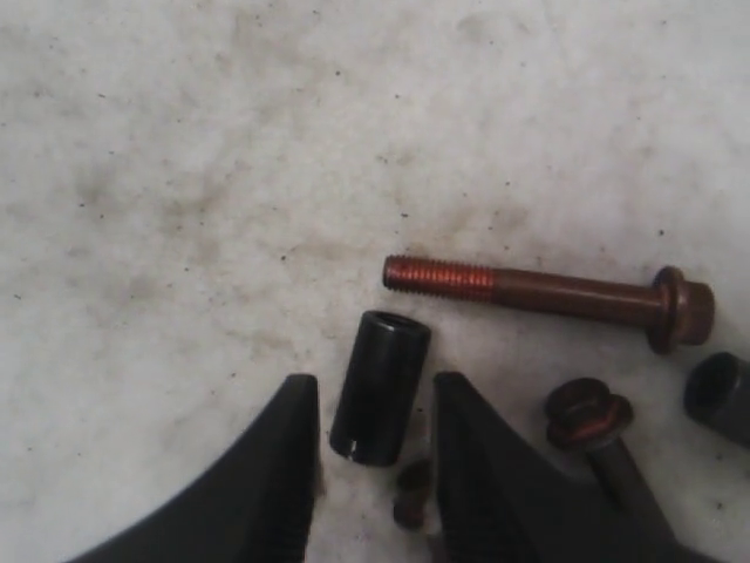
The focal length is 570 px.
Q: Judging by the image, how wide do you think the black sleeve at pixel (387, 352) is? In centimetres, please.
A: 1.7 cm
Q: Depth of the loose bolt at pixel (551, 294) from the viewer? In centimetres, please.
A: 13.4 cm
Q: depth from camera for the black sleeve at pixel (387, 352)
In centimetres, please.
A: 13.3 cm
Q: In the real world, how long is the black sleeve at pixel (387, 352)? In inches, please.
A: 1.4 in
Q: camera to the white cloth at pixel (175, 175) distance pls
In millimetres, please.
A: 150 mm
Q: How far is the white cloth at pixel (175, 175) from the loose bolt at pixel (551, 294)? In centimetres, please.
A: 9.9 cm
